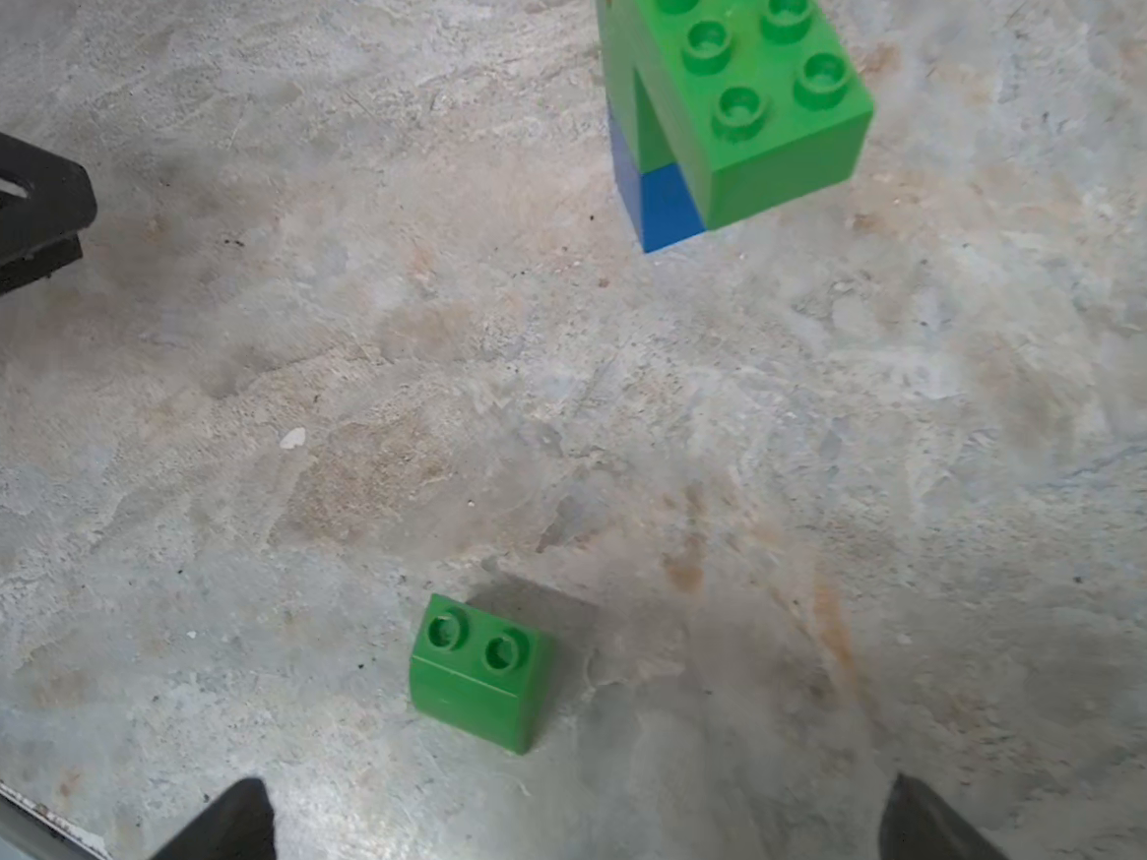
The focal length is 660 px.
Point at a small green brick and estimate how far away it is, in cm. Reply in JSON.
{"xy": [482, 661], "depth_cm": 16.8}
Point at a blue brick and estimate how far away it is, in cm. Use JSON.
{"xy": [660, 207], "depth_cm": 21.2}
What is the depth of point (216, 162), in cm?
27.8
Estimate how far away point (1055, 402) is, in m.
0.196
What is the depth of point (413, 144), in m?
0.264
